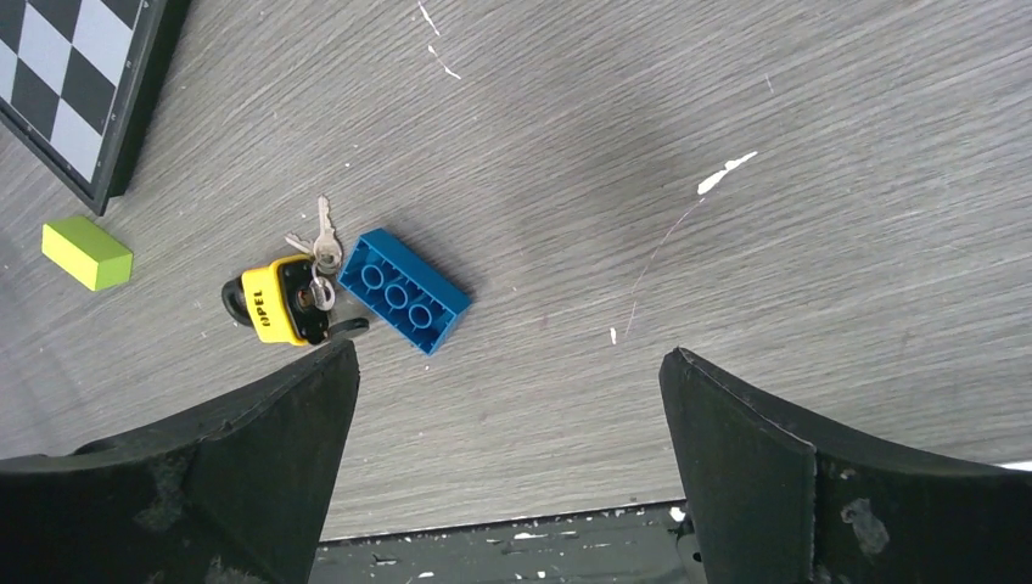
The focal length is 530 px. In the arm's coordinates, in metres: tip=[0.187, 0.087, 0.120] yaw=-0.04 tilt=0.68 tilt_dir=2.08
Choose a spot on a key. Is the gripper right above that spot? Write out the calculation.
Key: at (327, 250)
Spot straight below the gripper: (603, 261)
Gap right in the picture: about -0.157 m
Gap up in the picture: about -0.007 m (measured in the arm's xy plane; from this camera angle, the point appears above the landing spot)
Picture right, in the arm's axes = (cos(yaw), sin(yaw)) = (cos(-0.04), sin(-0.04)) = (0.999, -0.040)
Picture up, in the arm's axes = (-sin(yaw), cos(yaw)) = (0.040, 0.999)
Move = gap right * picture right + gap up * picture up = -0.157 * (0.999, -0.040) + (-0.007) * (0.040, 0.999) = (-0.157, -0.001) m
Goal = tip + move = (0.187, 0.087) + (-0.157, -0.001) = (0.030, 0.086) m
Distance to move = sqrt((-0.157)^2 + (-0.001)^2) = 0.157 m
Lined up (within 0.02 m)? 0.157 >= 0.02, so no
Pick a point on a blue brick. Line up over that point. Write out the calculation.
Blue brick: at (399, 286)
Spot straight below the gripper: (603, 261)
Gap right in the picture: about -0.096 m
Gap up in the picture: about -0.017 m
Picture right, in the arm's axes = (cos(yaw), sin(yaw)) = (cos(-0.04), sin(-0.04)) = (0.999, -0.040)
Picture up, in the arm's axes = (-sin(yaw), cos(yaw)) = (0.040, 0.999)
Move = gap right * picture right + gap up * picture up = -0.096 * (0.999, -0.040) + (-0.017) * (0.040, 0.999) = (-0.097, -0.013) m
Goal = tip + move = (0.187, 0.087) + (-0.097, -0.013) = (0.090, 0.074) m
Distance to move = sqrt((-0.097)^2 + (-0.013)^2) = 0.098 m
Already lined up (within 0.02 m)? 0.098 >= 0.02, so no
